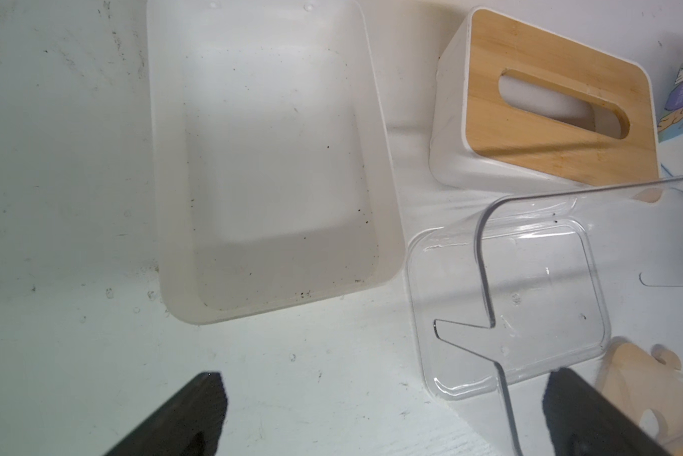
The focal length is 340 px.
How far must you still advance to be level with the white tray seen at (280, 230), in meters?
0.135
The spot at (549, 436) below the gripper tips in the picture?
yes
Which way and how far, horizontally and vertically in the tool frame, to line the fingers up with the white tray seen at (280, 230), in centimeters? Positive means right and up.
(-7.3, -3.8)
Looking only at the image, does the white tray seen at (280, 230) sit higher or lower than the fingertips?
higher
